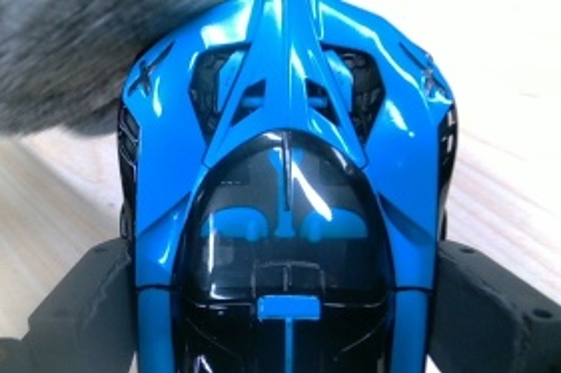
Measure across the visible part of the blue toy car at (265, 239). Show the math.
Actual size: about 5.6 cm
Opposite edges: (128, 239), (436, 239)
Size in pixels = 436 - 128 = 308 px
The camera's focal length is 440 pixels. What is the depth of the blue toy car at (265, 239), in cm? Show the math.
Distance = focal length * actual size / size in pixels = 440 * 5.6 / 308 = 8.0 cm
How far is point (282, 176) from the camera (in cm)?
7.5
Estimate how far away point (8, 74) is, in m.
0.099
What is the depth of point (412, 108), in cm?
7.6
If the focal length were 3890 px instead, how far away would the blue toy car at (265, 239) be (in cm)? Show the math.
Distance = focal length * actual size / size in pixels = 3890 * 5.6 / 308 = 70.7 cm
